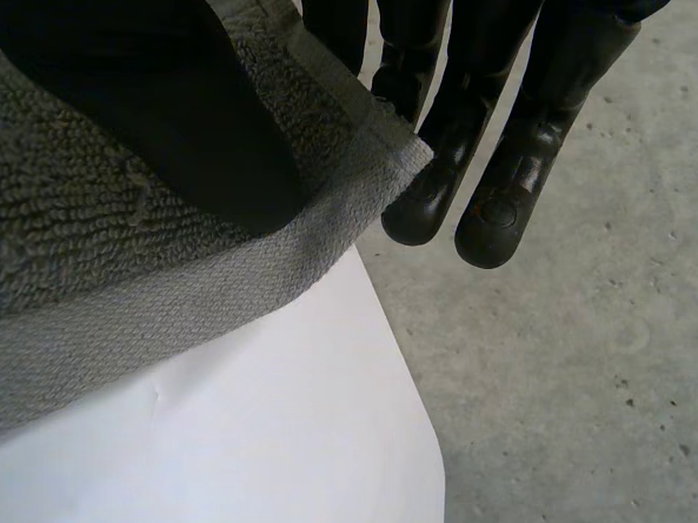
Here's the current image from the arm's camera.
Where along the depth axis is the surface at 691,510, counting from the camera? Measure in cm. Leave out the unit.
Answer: 49.9
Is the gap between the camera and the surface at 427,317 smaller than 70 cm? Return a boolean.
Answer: true
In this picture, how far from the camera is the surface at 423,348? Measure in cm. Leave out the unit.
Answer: 52.9
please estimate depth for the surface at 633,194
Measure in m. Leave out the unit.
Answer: 0.449
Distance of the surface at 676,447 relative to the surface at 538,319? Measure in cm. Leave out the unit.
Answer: 19.7
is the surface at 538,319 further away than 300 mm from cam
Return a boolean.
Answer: true
